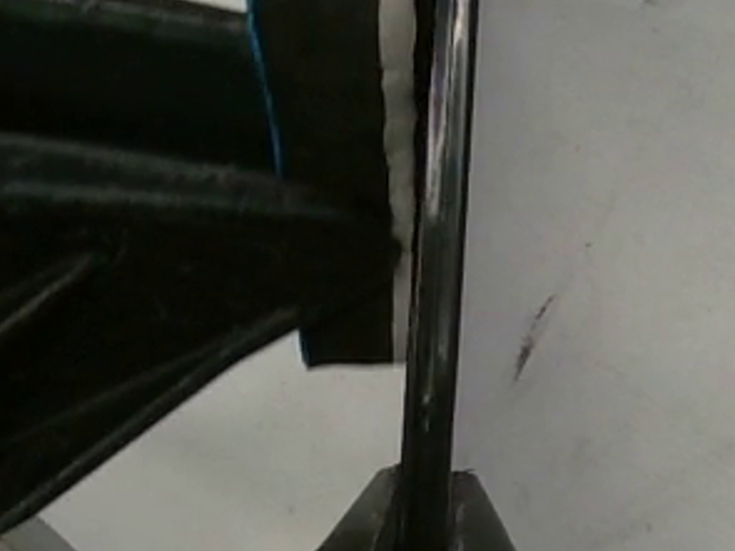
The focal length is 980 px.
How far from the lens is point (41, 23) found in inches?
5.80

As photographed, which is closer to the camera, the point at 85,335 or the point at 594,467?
the point at 85,335

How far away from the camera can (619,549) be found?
276 millimetres

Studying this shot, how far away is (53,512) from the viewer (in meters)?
0.393

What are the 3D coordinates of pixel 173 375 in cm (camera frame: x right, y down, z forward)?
(-2.7, 1.4, 14.1)

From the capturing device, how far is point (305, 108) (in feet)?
0.384

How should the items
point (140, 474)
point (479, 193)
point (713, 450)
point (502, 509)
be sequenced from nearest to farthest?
point (713, 450) → point (502, 509) → point (479, 193) → point (140, 474)

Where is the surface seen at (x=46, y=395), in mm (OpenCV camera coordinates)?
(-46, 17, 144)

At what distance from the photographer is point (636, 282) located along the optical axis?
286 millimetres

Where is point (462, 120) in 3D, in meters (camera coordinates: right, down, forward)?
(0.011, -0.018, 0.114)

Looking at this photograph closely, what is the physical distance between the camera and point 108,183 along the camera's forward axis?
12.3 cm

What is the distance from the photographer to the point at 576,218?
299mm

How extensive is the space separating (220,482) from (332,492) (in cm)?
4.8

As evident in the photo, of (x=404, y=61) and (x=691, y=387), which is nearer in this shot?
(x=404, y=61)

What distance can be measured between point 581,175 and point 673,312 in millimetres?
52

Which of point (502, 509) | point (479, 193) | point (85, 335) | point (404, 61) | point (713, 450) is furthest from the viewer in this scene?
point (479, 193)

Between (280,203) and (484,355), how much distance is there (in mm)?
192

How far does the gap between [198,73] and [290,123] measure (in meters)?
0.037

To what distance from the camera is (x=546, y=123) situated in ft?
1.016

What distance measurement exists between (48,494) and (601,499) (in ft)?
0.601

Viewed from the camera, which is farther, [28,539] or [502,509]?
[28,539]

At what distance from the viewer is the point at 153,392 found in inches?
5.56

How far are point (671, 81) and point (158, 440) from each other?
22.2 centimetres
